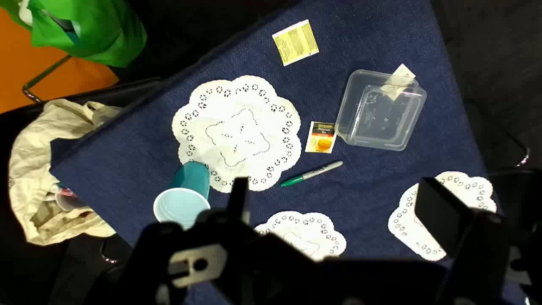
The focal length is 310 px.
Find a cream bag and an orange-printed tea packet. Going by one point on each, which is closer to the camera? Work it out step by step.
Cream bag: pixel (36, 165), depth ≈ 72.8 cm
Orange-printed tea packet: pixel (321, 137), depth ≈ 61.0 cm
Compare the depths: 61.0 < 72.8
Answer: orange-printed tea packet
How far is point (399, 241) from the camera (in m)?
0.756
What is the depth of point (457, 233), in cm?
12.6
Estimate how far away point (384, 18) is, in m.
0.513
